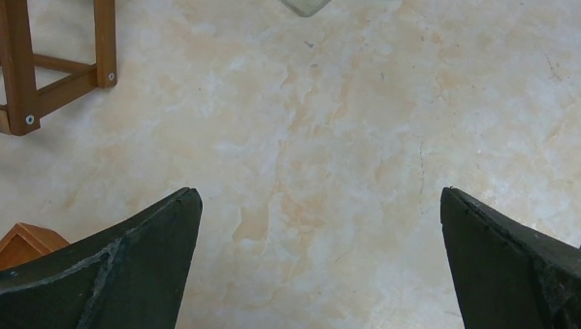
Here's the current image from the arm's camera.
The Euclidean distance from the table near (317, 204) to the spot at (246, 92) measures 13.1cm.
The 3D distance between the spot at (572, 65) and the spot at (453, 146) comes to 15.6cm.
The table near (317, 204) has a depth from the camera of 37.6cm.
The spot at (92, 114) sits 41.9cm from the camera.
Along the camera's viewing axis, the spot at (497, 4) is 42.3cm out.
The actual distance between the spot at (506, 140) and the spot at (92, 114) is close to 39.9cm.
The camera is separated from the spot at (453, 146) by 38.2cm.
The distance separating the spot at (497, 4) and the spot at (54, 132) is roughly 46.7cm.
